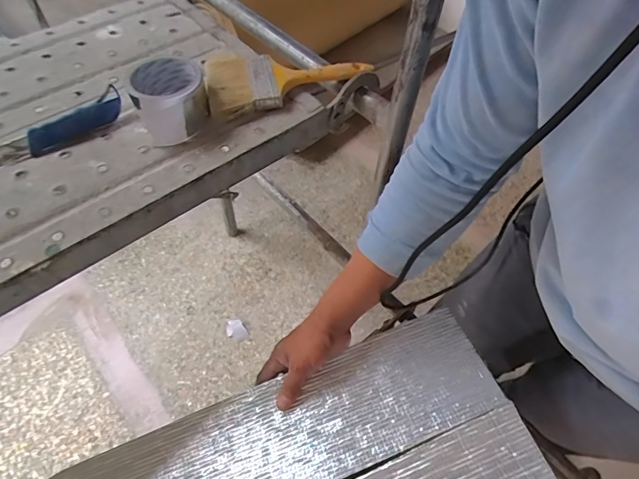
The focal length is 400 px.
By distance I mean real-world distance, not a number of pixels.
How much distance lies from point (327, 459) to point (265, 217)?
3.580ft

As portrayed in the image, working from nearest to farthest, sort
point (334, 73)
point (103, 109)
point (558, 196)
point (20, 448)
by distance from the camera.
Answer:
point (558, 196)
point (103, 109)
point (334, 73)
point (20, 448)

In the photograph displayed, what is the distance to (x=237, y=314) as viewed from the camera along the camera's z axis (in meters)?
1.273

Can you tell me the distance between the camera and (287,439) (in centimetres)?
49.5

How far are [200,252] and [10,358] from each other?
628mm

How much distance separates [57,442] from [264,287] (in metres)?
0.702

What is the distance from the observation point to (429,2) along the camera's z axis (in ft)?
1.300

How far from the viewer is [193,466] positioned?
492 mm

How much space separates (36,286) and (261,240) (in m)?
1.014

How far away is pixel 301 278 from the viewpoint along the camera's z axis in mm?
1367

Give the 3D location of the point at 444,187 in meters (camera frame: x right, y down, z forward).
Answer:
(0.128, -0.053, 0.412)

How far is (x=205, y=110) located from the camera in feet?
1.623

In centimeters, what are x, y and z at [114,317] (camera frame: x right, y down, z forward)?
(-64.8, 24.9, 127.6)

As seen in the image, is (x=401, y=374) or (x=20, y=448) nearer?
(x=401, y=374)

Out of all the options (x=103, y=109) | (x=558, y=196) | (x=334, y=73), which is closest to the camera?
(x=558, y=196)

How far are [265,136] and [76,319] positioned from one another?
3.633 ft

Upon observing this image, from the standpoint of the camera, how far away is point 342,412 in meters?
0.505

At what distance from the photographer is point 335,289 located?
506 mm

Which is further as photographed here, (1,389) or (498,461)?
(1,389)

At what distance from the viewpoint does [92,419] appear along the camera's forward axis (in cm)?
112.2

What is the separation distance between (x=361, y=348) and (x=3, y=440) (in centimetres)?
113.3

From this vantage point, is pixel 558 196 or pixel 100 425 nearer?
pixel 558 196

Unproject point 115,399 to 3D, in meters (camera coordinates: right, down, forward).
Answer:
(-0.581, 0.456, 1.148)
